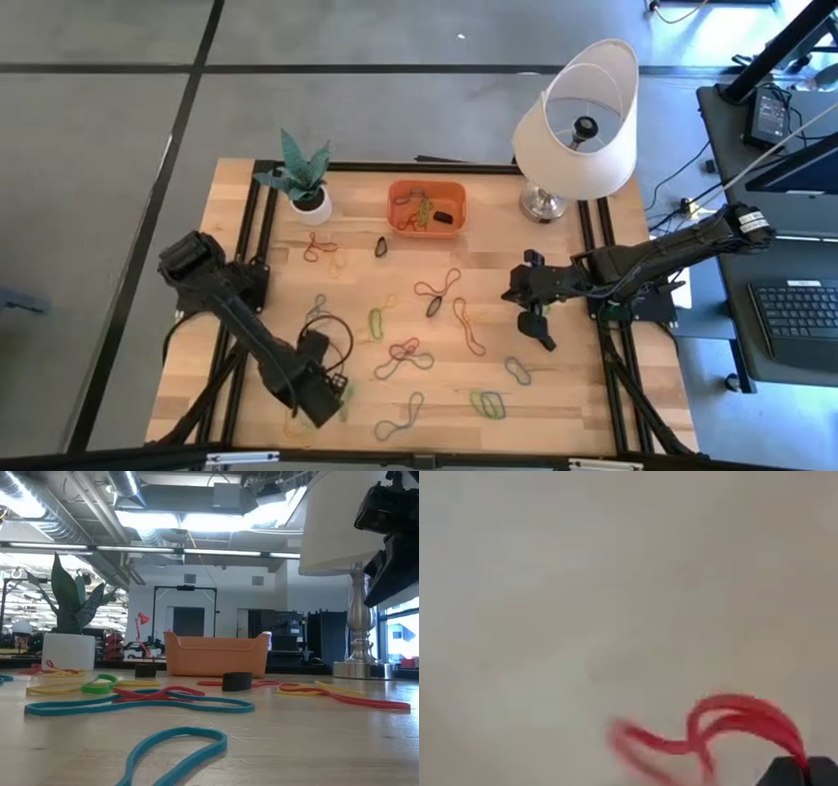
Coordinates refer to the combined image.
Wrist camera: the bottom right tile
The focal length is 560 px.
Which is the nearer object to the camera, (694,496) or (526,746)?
(694,496)

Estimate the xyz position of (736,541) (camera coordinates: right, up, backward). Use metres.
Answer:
(0.028, 0.023, -0.147)

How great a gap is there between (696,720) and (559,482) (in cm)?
7.5

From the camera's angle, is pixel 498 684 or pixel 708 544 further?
pixel 498 684

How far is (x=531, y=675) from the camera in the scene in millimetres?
173

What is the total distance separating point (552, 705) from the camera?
0.17m

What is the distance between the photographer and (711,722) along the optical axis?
0.518ft

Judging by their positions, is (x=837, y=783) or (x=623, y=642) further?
(x=623, y=642)

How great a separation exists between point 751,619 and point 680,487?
1.53 inches

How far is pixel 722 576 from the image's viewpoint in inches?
5.90

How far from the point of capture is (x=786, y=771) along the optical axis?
0.09 meters

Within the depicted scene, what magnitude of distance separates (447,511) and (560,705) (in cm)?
6.2

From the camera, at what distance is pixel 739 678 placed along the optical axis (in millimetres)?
153

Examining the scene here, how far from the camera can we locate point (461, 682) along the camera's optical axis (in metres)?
0.18

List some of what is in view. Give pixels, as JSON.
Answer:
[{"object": "thin red rubber band", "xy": [690, 741]}]

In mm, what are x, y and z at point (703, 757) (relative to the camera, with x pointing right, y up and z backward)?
(22, -37, -161)

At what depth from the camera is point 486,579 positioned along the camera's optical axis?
0.565ft

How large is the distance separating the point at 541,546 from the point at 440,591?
35 mm
